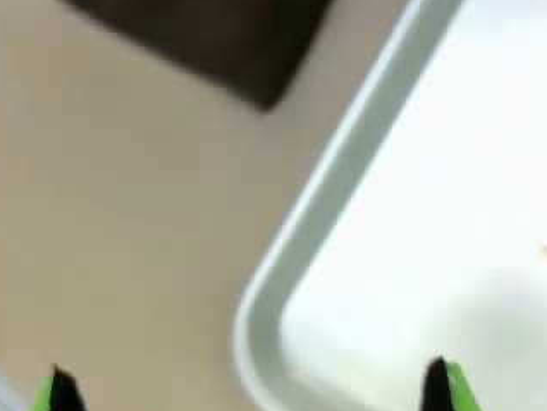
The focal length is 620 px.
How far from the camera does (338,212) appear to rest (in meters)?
0.305

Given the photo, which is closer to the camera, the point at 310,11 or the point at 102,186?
the point at 310,11

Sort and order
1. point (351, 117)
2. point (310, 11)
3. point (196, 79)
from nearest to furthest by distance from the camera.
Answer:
point (351, 117), point (310, 11), point (196, 79)

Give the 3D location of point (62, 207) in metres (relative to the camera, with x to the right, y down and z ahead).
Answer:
(-0.127, 0.001, 0.367)

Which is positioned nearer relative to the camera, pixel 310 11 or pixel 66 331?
pixel 310 11

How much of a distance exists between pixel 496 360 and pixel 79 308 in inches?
9.37

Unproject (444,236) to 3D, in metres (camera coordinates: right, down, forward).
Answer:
(0.082, 0.015, 0.295)

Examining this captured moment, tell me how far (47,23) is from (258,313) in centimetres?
22.5

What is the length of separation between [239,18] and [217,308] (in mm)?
155

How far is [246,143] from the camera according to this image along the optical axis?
32.9cm

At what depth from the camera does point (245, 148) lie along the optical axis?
32.9cm

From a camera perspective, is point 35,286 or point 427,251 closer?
point 427,251

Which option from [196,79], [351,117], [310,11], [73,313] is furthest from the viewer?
[73,313]

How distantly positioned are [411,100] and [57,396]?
226 millimetres

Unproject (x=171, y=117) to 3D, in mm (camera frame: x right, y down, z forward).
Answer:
(-56, -48, 343)

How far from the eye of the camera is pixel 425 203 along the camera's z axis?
0.974 ft

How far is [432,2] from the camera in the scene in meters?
0.277

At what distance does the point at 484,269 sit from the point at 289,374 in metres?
0.108

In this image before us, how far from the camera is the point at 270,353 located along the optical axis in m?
0.306

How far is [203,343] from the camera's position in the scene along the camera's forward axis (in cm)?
33.9

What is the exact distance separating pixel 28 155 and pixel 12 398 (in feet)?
0.905

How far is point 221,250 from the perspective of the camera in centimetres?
33.5

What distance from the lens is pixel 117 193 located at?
35.4cm
